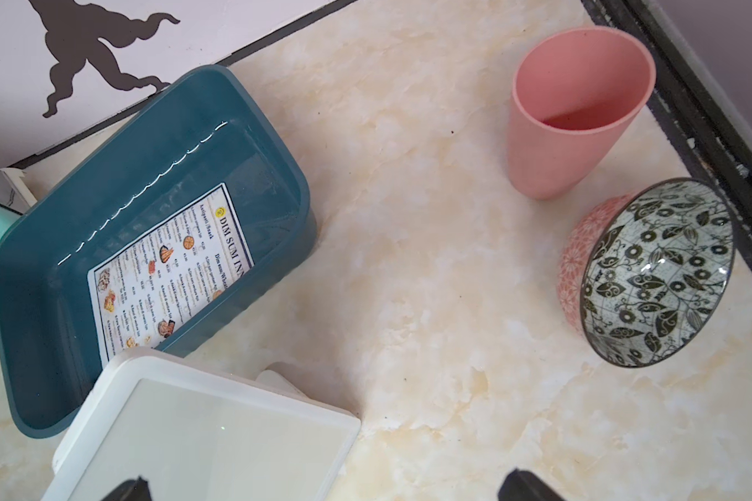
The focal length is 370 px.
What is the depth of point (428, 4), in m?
0.43
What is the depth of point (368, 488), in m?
0.31
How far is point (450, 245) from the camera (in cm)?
34.5
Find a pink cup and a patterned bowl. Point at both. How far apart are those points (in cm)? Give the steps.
Pink cup: pixel (582, 85), depth ≈ 27.0 cm
Patterned bowl: pixel (648, 254), depth ≈ 28.3 cm
Gap in the image plane ≈ 12.8 cm
Depth gap = 28.3 − 27.0 = 1.3 cm
Straight-line distance = √(gap in the image plane² + depth gap²) = √(12.8² + 1.3²) = 12.9 cm
